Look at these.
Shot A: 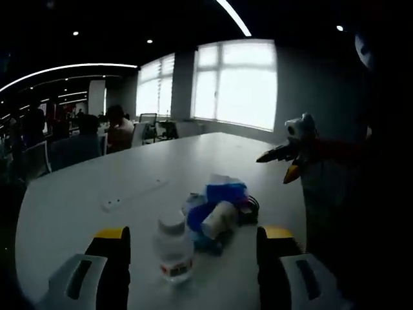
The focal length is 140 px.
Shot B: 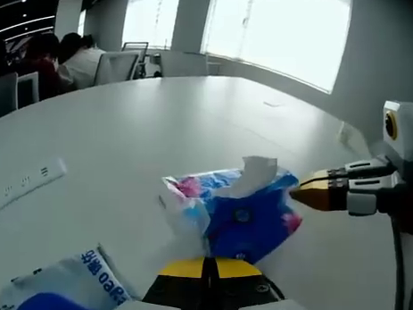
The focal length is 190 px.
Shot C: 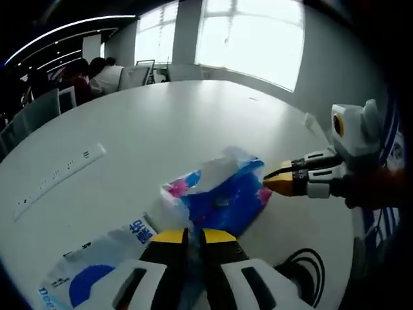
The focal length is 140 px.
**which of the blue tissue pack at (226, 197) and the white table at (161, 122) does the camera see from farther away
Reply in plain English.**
Probably the white table.

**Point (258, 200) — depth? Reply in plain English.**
Its depth is about 6 inches.

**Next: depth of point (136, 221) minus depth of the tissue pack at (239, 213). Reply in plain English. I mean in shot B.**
3 inches more distance.

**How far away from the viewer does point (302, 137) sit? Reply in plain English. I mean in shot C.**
It's 14 inches away.

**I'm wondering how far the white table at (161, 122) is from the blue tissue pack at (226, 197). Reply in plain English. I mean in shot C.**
My estimate is 10 inches.

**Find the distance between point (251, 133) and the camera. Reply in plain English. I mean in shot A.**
Somewhere near 87 inches.

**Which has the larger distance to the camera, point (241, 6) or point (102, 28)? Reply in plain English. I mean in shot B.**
It's point (102, 28).

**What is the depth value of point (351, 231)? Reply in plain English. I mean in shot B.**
9 inches, roughly.

